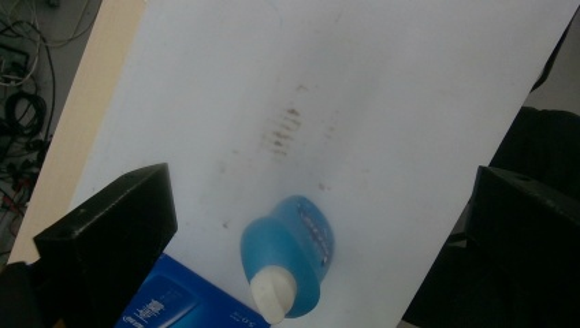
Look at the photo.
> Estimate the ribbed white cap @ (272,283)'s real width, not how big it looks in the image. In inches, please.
It measures about 1.1 inches.
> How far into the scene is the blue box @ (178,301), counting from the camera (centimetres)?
The blue box @ (178,301) sits about 35.3 centimetres away.
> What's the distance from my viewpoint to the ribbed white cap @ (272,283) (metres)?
0.201 metres, roughly.
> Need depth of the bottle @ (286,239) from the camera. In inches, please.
9.3 inches, roughly.
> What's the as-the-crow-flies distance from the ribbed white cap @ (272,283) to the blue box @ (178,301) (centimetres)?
Best guess: 21.1 centimetres.
